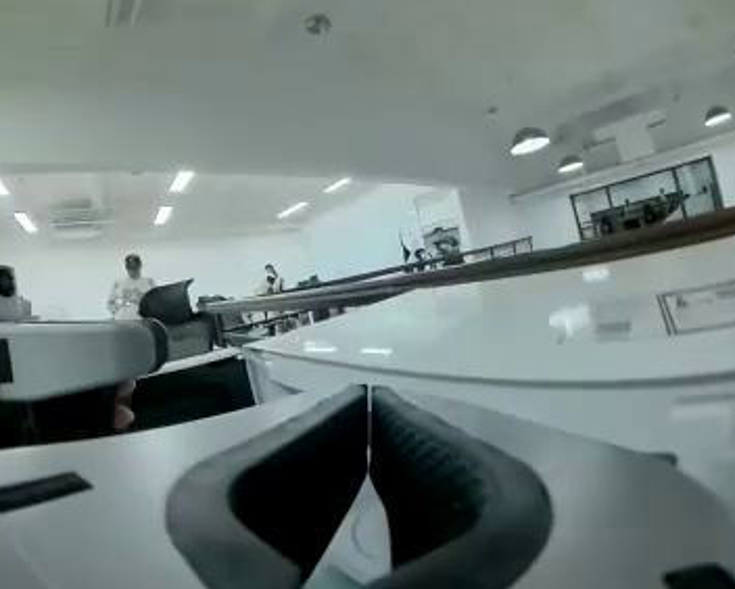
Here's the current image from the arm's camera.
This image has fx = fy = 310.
the surface at [650, 245] camera distance ... 0.44 meters.
the surface at [274, 9] depth ... 1.99 meters.
the surface at [339, 19] to the surface at [320, 26] depth separation ... 0.52 meters.
closer to viewer the surface at [665, 245] vs the surface at [454, 15] ... The surface at [665, 245].
range the surface at [339, 19] to the surface at [650, 245] ... 3.19 meters.
range to the surface at [153, 61] ... 1.82 meters.
